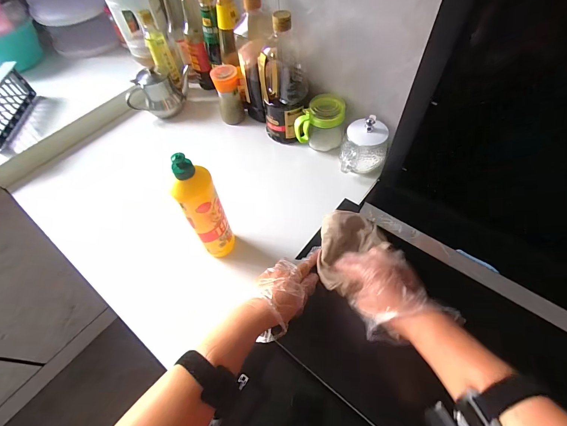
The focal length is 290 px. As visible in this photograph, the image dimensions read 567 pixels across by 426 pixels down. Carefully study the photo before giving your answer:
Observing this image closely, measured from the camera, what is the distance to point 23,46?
838mm

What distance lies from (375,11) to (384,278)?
0.44 meters

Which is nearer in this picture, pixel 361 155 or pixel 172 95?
pixel 361 155

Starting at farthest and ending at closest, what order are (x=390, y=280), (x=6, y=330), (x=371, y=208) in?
(x=6, y=330)
(x=371, y=208)
(x=390, y=280)

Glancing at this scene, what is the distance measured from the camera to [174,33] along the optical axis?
2.568ft

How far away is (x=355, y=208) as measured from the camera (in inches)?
20.20

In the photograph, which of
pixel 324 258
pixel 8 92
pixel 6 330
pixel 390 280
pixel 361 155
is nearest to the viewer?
pixel 390 280

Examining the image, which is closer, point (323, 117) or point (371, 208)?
point (371, 208)

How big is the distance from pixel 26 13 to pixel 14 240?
0.67 meters

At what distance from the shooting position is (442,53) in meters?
0.39

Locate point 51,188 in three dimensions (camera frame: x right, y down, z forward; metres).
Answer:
(-0.590, -0.061, 0.719)

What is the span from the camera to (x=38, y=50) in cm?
87.2

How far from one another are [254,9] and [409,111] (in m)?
0.37

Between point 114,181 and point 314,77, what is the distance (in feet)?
1.97

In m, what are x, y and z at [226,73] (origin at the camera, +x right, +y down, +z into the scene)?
(-0.133, -0.328, 0.672)

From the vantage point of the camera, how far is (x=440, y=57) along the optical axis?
394mm

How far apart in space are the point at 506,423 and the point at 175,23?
38.70 inches

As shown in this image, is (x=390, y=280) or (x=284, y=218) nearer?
(x=390, y=280)

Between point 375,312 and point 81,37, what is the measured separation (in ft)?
3.85

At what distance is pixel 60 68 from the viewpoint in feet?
2.89

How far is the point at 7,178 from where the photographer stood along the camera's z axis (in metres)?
0.68

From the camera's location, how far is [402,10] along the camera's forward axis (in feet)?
1.53

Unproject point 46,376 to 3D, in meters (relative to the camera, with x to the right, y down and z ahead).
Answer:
(-0.974, 0.670, 1.158)
